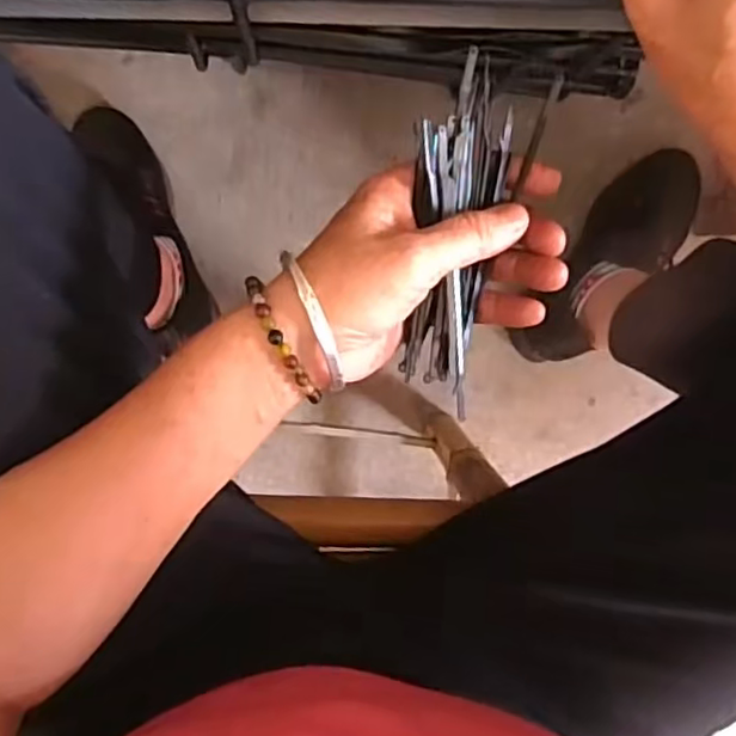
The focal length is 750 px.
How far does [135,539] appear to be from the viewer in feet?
1.02

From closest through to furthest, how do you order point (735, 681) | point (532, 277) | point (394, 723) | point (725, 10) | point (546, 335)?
point (725, 10)
point (394, 723)
point (532, 277)
point (735, 681)
point (546, 335)

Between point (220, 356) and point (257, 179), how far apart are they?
502 mm

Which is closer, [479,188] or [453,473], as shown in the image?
[479,188]

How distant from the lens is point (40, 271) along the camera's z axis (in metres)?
0.32

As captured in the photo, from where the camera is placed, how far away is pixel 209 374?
11.80 inches

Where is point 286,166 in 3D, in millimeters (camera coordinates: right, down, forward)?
(-84, -206, 763)

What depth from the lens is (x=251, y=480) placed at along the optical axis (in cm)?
80.8

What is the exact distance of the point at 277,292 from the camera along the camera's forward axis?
0.30m

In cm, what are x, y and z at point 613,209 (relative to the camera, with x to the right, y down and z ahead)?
(24.9, -16.0, 75.5)

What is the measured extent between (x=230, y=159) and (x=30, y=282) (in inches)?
18.68

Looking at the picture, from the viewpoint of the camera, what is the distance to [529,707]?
41.5 cm

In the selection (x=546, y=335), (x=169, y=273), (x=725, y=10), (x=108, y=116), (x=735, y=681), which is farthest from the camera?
(x=546, y=335)

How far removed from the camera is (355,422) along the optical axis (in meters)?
0.79

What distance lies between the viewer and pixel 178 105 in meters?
0.74

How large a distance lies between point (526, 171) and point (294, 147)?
1.575ft

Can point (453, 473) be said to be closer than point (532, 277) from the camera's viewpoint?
No

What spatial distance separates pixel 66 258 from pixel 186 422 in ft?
0.33

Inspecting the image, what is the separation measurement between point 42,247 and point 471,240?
181 mm

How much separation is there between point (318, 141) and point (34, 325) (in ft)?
1.64

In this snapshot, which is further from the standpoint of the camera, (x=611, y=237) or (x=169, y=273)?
(x=611, y=237)

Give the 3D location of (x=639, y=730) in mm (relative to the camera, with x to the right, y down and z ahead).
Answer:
(152, 203, 417)

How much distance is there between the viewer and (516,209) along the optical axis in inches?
12.53
